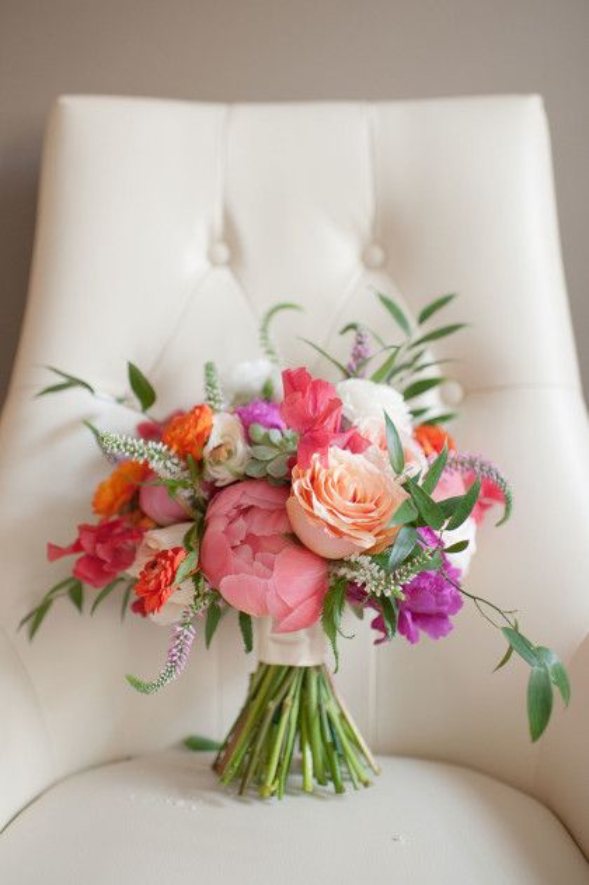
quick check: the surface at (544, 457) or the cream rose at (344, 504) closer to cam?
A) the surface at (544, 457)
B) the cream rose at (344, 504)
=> B) the cream rose at (344, 504)
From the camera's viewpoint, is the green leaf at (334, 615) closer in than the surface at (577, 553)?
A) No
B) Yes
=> B) Yes
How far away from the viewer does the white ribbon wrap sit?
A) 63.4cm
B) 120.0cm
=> B) 120.0cm
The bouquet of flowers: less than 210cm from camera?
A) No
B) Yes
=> B) Yes
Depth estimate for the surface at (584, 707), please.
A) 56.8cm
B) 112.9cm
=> B) 112.9cm
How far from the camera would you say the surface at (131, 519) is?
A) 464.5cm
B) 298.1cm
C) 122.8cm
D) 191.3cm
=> C) 122.8cm
